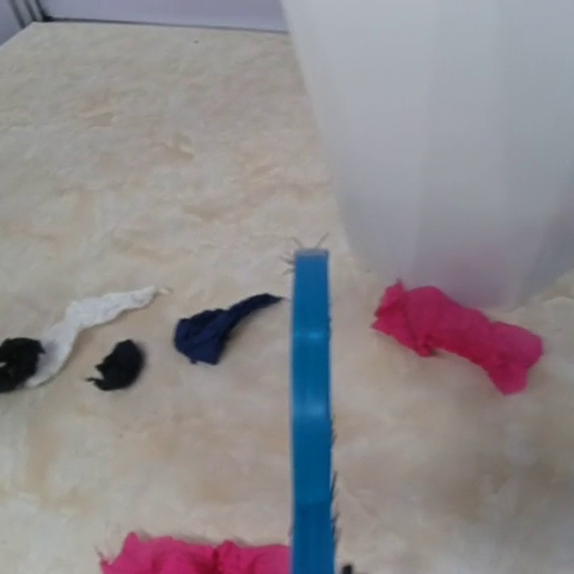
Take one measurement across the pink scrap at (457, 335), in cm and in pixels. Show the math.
Actual size ≈ 9.4 cm
Edge pixels: (382, 300), (529, 368)
Size in pixels = sqrt((529 - 382)^2 + (368 - 300)^2) = 162 px
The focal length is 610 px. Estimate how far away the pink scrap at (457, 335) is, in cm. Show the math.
Distance from the camera = focal length * actual size / size in pixels = 610 * 9.4 / 162 = 35.4 cm
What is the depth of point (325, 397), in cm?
11.4
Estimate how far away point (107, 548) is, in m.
0.299
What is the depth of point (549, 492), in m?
0.284
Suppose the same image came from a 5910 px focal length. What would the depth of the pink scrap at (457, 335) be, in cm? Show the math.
Distance from the camera = focal length * actual size / size in pixels = 5910 * 9.4 / 162 = 342.9 cm
